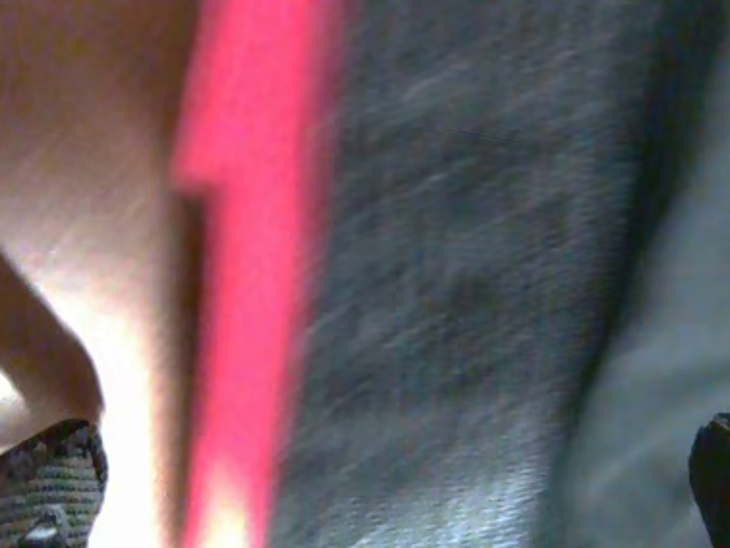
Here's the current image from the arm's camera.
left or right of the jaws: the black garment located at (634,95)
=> right
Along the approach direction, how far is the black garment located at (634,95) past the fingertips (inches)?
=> 3.0
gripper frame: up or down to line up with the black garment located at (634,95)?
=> up
